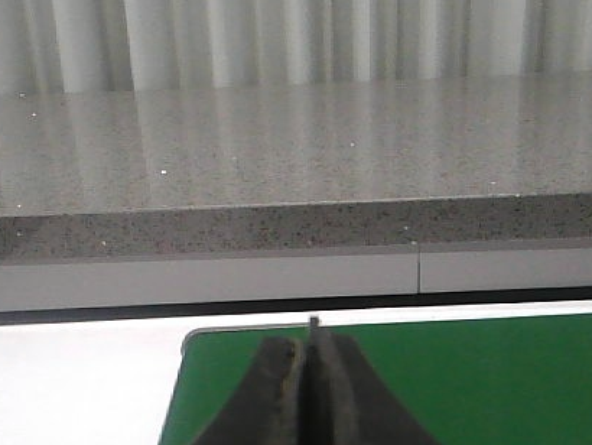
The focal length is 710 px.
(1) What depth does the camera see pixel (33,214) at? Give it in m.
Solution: 0.568 m
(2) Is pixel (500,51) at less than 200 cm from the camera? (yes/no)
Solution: Yes
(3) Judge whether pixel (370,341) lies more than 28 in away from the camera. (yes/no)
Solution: No
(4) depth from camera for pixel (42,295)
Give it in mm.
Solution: 597 mm
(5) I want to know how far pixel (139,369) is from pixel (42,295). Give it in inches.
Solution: 5.2 in
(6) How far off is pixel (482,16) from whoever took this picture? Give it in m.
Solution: 0.985 m
